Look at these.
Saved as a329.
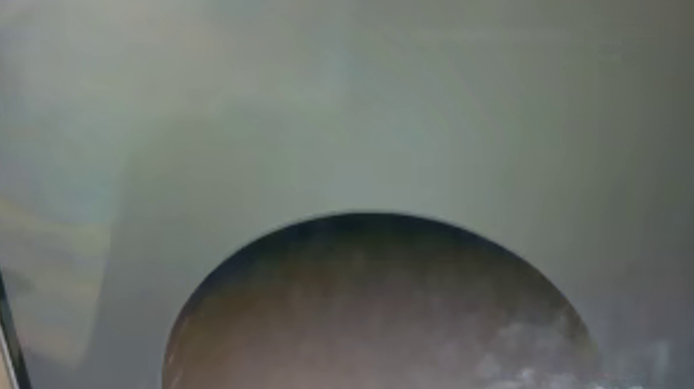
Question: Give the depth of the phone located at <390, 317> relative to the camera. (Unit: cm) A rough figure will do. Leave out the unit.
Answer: 8

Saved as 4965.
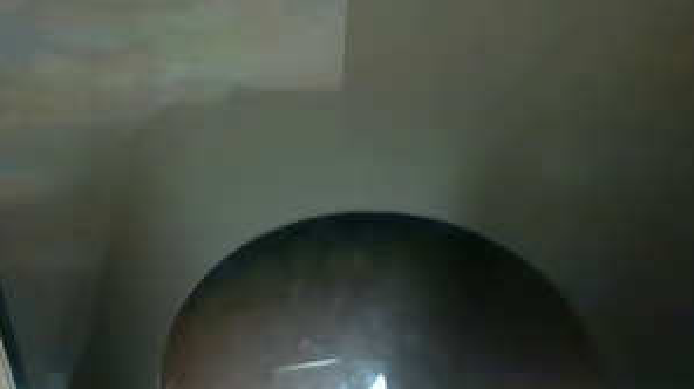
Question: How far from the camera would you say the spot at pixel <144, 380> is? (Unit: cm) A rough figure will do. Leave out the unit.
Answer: 8

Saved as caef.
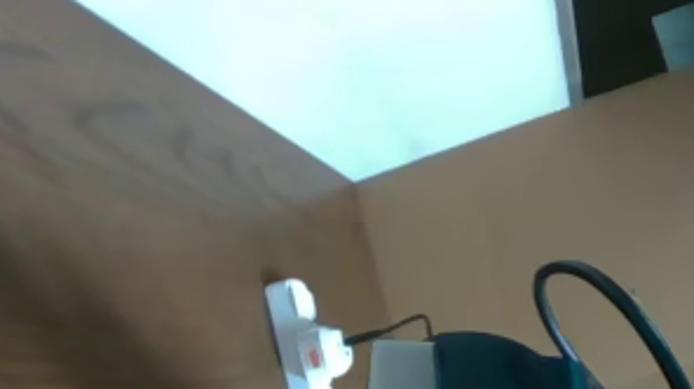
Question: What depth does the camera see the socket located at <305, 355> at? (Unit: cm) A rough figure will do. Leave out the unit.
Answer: 75

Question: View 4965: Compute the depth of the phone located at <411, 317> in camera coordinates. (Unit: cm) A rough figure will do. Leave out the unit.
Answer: 7

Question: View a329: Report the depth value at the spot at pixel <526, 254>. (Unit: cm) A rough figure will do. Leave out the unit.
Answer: 7

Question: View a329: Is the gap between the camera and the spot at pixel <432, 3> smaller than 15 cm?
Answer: yes

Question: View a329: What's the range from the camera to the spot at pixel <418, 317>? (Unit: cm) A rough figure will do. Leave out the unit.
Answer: 8

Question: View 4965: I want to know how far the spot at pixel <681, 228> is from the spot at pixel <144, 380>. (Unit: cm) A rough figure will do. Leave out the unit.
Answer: 5

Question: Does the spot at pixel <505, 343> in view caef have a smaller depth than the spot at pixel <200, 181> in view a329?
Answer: no

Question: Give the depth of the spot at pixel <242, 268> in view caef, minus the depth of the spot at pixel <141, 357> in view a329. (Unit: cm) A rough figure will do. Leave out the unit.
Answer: 67

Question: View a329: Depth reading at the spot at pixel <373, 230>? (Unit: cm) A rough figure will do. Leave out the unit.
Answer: 8

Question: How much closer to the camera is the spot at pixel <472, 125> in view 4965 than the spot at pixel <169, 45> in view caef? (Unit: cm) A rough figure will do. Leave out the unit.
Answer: 66

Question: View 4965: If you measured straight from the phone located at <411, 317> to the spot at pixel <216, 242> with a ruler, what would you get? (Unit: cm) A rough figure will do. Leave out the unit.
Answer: 2

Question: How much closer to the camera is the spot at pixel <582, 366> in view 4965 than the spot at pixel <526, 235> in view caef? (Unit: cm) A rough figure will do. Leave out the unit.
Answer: 104

